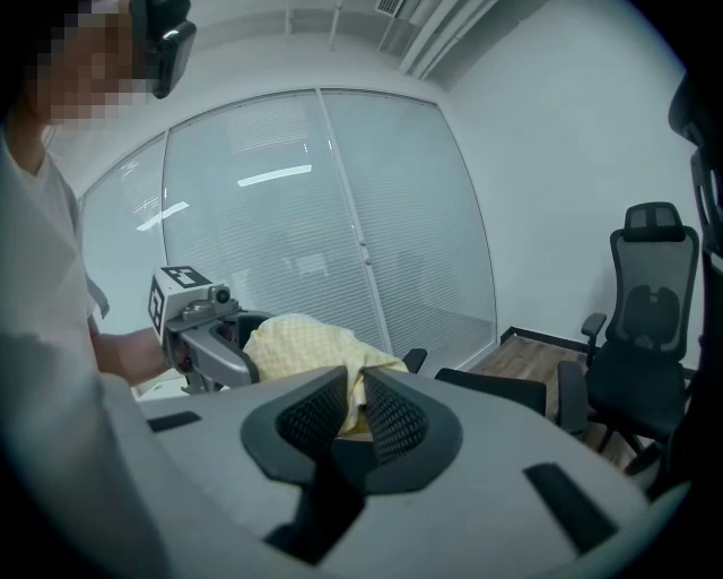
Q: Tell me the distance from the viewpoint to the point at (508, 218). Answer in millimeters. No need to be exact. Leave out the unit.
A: 1009
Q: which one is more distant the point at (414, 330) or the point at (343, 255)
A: point at (414, 330)
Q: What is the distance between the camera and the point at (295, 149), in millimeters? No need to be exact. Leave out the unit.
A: 759
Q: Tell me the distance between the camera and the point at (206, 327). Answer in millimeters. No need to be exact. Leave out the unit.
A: 132
